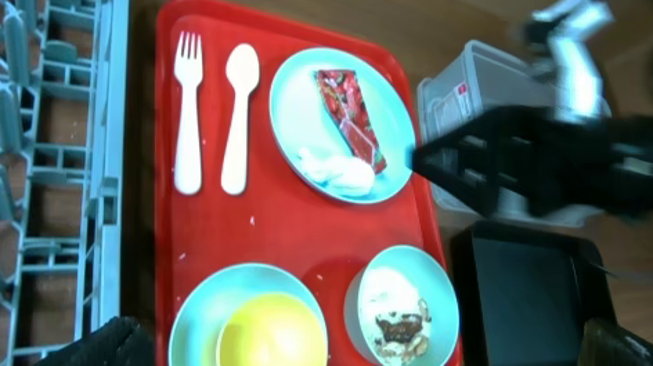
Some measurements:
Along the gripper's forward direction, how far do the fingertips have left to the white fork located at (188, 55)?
Approximately 359 millimeters
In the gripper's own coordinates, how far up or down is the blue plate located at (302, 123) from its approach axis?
Down 80 millimeters
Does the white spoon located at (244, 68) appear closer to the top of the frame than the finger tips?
Yes
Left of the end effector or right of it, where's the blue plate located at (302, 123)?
Left
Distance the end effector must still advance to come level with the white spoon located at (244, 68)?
Approximately 379 millimeters
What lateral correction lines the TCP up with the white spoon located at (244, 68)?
Left 123 millimeters
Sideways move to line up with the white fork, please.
Left 168 millimeters
